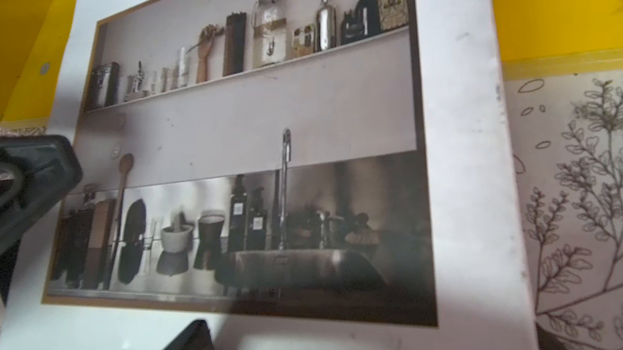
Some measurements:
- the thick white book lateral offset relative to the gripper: Left: 2.4 centimeters
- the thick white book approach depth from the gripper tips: 4.0 centimeters
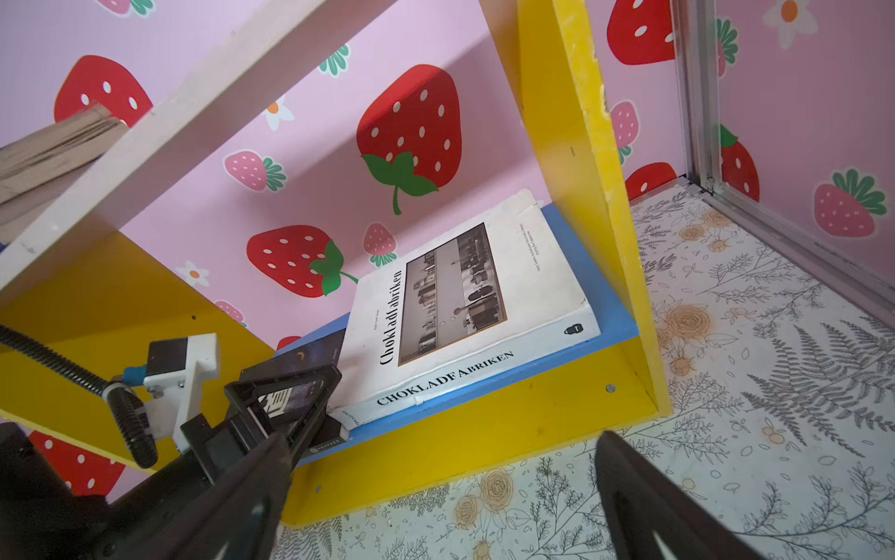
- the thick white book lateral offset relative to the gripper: Right: 3.4 centimeters
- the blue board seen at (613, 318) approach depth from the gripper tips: 14.4 centimeters
